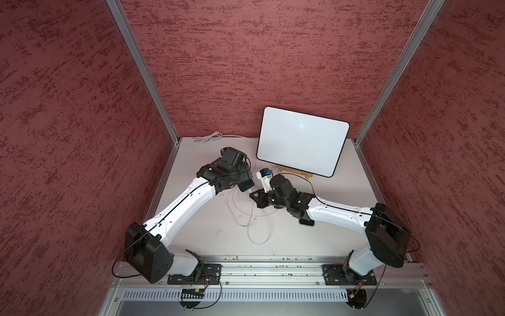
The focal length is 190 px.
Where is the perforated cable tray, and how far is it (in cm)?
(165, 295), 70.9 cm
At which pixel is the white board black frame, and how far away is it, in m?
(306, 142), 0.918 m
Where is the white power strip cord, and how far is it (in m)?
(216, 134), 1.212 m
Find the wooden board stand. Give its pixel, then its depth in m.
(307, 176), 1.022 m
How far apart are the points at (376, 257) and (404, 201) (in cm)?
55.0
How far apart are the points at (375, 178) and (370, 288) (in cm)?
58.4
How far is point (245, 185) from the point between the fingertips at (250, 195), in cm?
5.0
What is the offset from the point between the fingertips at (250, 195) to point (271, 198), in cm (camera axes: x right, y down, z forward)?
8.3, -1.2, -10.6
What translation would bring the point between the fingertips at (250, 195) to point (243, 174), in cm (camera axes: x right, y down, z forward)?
-2.0, -10.0, -10.1
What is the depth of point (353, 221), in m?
0.48
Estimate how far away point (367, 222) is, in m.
0.46
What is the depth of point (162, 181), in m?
1.09
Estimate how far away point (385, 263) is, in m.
0.47
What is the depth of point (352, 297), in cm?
71.4
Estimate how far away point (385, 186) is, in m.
1.01
